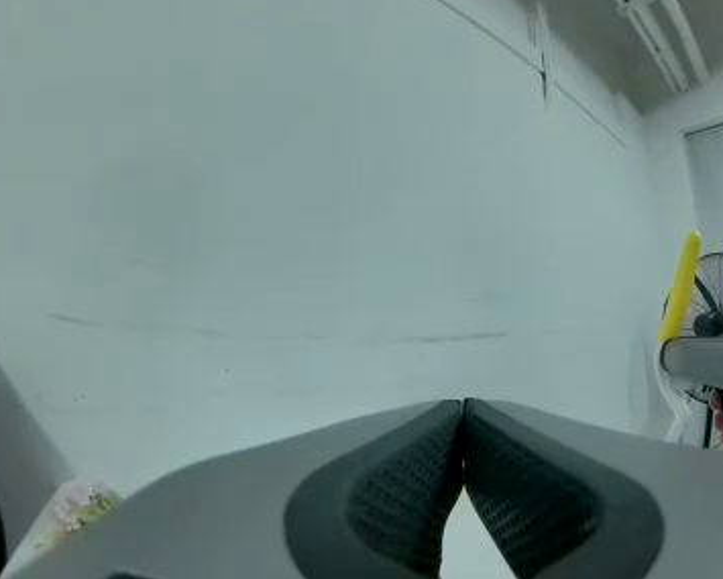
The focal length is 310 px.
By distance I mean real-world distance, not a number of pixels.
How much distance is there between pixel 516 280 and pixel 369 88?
0.722 meters

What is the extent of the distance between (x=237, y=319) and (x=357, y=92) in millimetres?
596

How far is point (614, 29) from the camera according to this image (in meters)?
1.465

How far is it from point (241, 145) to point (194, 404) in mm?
512

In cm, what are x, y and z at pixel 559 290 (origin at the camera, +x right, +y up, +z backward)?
(72.0, -1.9, -97.9)

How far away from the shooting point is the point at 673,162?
4.255ft

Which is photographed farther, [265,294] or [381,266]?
[381,266]

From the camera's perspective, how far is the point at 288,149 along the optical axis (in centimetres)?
65.5

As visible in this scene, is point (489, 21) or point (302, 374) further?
point (489, 21)

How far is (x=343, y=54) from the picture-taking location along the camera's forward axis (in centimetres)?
69.2

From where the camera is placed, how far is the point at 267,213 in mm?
643

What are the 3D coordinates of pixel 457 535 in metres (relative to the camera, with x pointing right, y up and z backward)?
(0.215, -0.702, -0.733)

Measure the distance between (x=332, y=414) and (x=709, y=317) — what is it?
182.4 cm

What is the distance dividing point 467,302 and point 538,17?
152.1cm

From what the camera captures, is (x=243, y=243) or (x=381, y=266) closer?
(x=243, y=243)

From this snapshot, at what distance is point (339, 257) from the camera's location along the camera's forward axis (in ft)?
2.284

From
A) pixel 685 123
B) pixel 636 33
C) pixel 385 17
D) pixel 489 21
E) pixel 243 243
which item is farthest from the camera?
pixel 636 33

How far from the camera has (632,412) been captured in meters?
1.223

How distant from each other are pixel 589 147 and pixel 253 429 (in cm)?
170.5

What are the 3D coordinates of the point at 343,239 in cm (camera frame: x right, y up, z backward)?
(-4.3, 11.0, -69.9)

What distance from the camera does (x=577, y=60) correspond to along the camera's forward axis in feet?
3.798

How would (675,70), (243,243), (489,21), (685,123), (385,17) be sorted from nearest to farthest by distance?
(243,243) → (385,17) → (489,21) → (675,70) → (685,123)

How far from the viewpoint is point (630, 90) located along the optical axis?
146.3 cm
